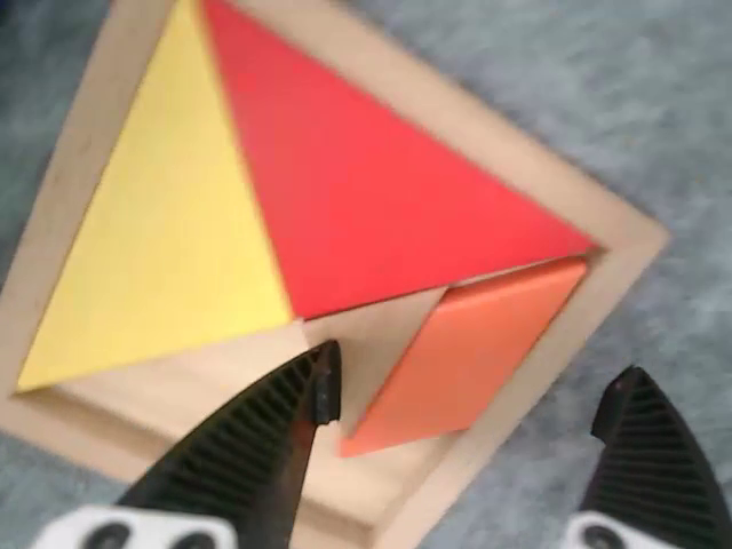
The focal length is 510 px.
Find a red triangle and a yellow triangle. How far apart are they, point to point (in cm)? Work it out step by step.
Red triangle: pixel (380, 214), depth ≈ 10.7 cm
Yellow triangle: pixel (172, 268), depth ≈ 11.3 cm
Gap in the image plane ≈ 4.7 cm
Depth gap = 11.3 − 10.7 = 0.6 cm
Straight-line distance = √(gap in the image plane² + depth gap²) = √(4.7² + 0.6²) = 4.7 cm
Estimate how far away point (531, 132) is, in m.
0.11
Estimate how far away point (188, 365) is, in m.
0.13
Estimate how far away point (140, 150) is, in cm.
10.4
